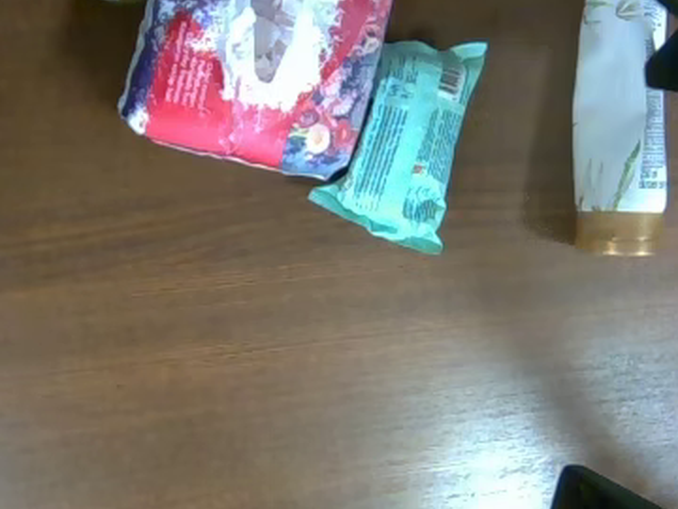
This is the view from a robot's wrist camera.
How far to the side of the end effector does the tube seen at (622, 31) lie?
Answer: Right: 8.4 inches
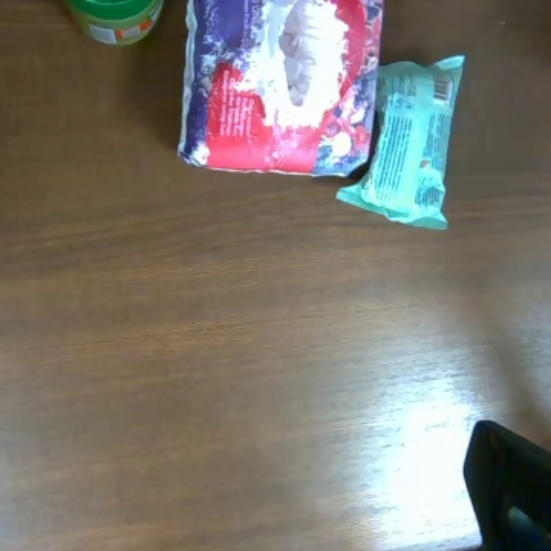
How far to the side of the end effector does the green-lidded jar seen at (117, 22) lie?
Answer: Left: 2.6 inches
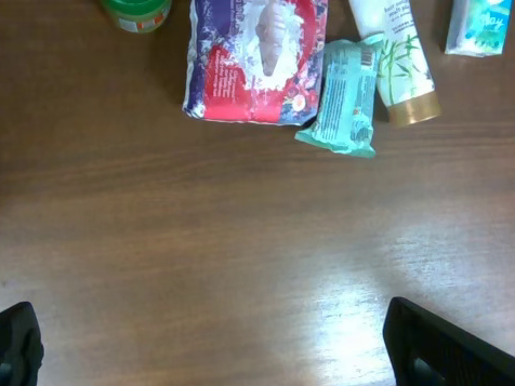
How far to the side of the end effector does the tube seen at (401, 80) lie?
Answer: Right: 7.5 inches
